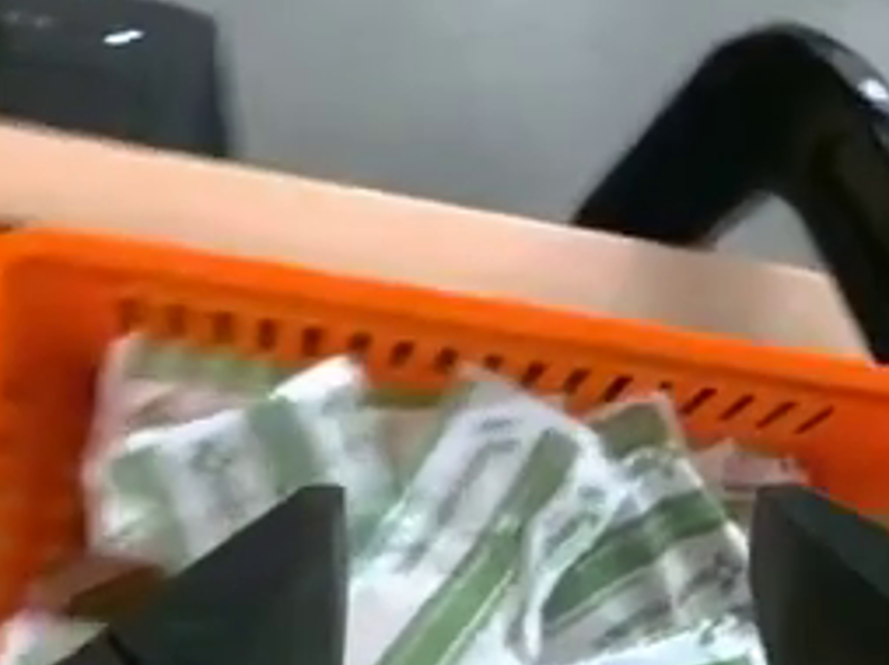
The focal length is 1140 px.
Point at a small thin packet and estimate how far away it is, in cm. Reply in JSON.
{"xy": [194, 477], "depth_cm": 16.0}
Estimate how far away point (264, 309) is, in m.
0.163
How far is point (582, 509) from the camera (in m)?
0.160
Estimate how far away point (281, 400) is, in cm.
16.1
